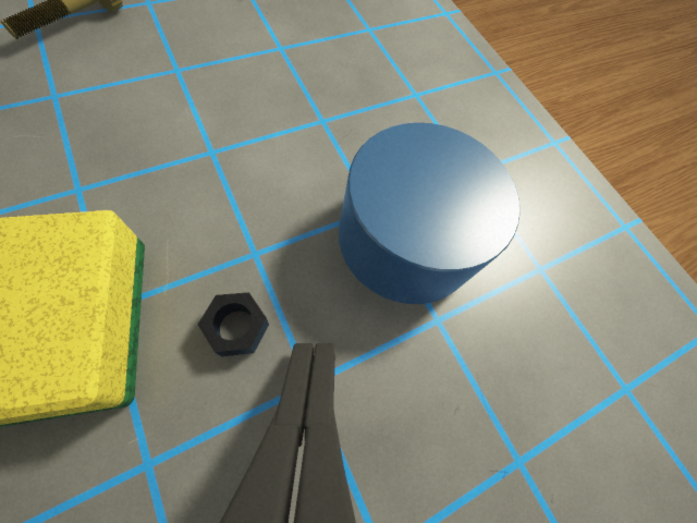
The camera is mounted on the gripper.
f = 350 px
[request] Estimate the camera's range to the cylinder at pixel (425, 211).
[reply] 112 mm
[request] Estimate the camera's range to pixel (503, 136).
[reply] 179 mm
[request] Estimate the camera's range to pixel (597, 363).
[reply] 136 mm
[request] Estimate the camera's range to pixel (646, 36).
[reply] 1422 mm
